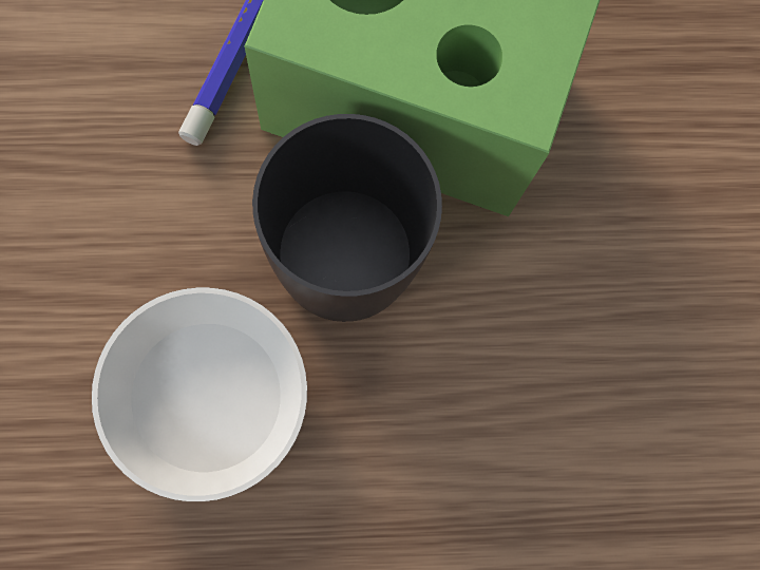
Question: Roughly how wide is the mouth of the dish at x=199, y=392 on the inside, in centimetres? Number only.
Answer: 7.0

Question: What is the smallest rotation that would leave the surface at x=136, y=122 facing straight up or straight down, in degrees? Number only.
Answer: 0

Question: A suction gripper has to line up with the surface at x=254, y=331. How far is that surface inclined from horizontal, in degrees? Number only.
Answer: 60

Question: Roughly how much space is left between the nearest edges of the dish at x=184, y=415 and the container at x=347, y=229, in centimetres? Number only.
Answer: 0.9

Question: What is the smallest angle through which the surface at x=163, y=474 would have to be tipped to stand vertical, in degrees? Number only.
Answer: 28

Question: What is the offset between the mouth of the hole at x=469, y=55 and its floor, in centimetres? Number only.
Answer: 3.6

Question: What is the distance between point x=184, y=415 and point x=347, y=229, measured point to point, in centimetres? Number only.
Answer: 9.2

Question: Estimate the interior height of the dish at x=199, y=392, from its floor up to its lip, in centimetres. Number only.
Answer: 1.7

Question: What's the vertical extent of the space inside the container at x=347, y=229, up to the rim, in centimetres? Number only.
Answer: 6.7

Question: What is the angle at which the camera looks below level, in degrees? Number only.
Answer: 78

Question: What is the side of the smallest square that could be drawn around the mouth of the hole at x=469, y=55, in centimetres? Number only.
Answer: 2.1

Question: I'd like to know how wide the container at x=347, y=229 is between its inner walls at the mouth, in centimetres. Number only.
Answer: 5.6

